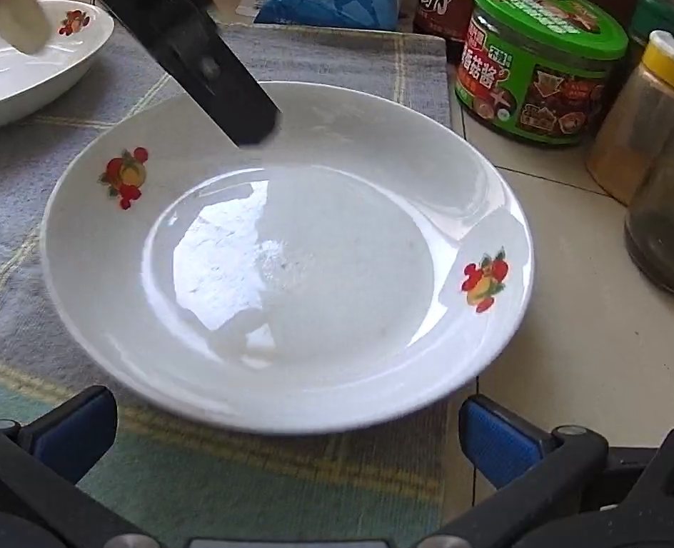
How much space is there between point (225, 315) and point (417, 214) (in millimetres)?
93

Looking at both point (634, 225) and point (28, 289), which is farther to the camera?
point (634, 225)

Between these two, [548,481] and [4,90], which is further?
[4,90]

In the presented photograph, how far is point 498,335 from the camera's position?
0.144m

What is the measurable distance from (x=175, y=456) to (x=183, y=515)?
0.063 ft

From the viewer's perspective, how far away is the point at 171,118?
0.224 meters

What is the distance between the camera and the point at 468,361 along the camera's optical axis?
143mm

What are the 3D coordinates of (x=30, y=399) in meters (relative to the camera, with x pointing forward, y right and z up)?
(0.156, -0.102, -0.042)

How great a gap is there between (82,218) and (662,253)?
0.254 metres

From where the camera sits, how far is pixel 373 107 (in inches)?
9.40

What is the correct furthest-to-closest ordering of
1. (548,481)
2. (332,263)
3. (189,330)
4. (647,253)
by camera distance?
1. (647,253)
2. (332,263)
3. (189,330)
4. (548,481)

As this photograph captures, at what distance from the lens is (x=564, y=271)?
23.2 centimetres

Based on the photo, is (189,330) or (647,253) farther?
(647,253)

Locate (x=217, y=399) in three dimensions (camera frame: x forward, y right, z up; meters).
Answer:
(0.144, -0.033, -0.035)

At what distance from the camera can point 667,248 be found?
0.728 feet

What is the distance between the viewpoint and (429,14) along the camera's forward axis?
353 mm

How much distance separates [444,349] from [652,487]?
0.308ft

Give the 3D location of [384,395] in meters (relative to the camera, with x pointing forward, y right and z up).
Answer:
(0.149, 0.014, -0.034)

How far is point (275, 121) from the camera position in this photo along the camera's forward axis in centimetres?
15.8

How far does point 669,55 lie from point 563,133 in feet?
0.282

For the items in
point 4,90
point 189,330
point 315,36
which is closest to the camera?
point 189,330

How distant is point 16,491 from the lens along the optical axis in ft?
0.205

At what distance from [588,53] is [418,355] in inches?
7.88
